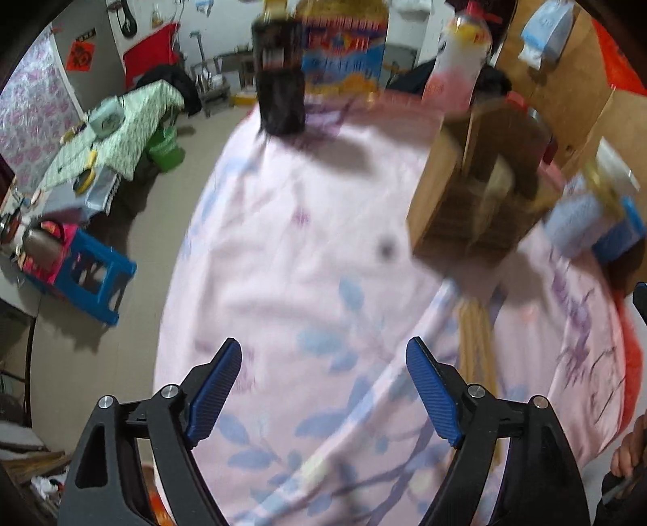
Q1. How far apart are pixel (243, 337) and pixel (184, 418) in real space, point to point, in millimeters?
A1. 189

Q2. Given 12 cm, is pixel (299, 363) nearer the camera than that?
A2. No

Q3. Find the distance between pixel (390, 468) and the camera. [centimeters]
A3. 19.3

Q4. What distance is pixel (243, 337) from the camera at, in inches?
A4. 9.6

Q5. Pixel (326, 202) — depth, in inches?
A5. 12.7

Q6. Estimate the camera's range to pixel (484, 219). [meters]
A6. 0.224

